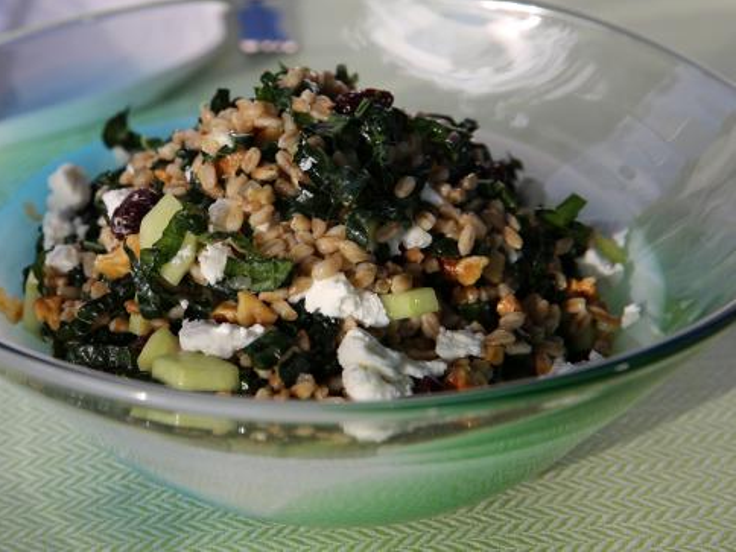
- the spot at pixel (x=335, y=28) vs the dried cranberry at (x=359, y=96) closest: the dried cranberry at (x=359, y=96)
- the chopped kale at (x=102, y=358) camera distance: 50.0 cm
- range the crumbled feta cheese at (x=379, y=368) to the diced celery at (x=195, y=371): 4.7 cm
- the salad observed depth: 49.8 cm
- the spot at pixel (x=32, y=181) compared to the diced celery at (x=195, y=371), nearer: the diced celery at (x=195, y=371)
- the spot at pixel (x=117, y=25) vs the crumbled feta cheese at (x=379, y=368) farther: the spot at pixel (x=117, y=25)
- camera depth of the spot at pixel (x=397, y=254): 50.7 cm
